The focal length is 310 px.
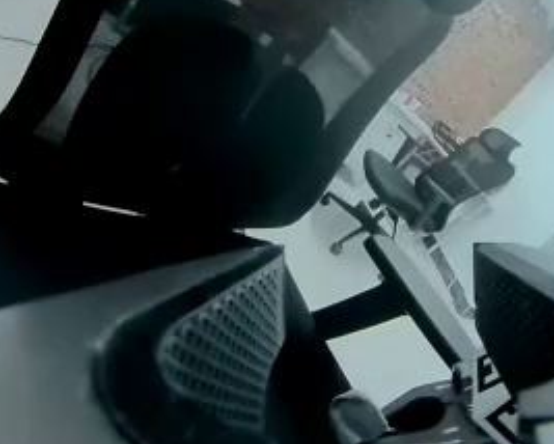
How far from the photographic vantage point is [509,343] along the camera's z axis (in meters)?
0.093

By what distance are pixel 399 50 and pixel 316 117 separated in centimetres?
16.4

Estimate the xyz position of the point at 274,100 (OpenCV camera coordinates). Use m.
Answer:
(-0.008, -0.148, 0.379)

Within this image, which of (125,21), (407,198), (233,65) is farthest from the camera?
(407,198)

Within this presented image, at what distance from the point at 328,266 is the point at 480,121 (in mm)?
2142

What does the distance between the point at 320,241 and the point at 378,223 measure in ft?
1.389

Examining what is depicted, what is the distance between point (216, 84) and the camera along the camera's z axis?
0.335m

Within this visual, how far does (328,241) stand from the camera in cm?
184.2

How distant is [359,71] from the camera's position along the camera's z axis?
1.288ft

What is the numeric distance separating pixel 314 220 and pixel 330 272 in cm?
35.1

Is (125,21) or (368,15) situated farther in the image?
(368,15)

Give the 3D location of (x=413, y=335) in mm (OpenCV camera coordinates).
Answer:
(702, 665, 1698)

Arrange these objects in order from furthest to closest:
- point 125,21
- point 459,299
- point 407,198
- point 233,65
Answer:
point 459,299 → point 407,198 → point 233,65 → point 125,21

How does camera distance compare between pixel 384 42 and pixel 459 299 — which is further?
pixel 459 299

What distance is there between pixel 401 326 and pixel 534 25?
9.139ft

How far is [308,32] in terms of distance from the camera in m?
0.326

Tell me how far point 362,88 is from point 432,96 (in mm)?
2424

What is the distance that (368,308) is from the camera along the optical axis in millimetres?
493

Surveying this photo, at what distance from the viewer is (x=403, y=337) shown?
164.6cm

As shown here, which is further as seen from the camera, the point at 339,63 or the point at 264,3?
the point at 339,63

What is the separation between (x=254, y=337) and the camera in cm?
12.0

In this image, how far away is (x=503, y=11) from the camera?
1749mm

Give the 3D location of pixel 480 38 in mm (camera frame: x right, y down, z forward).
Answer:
(1684, -1481, 1938)
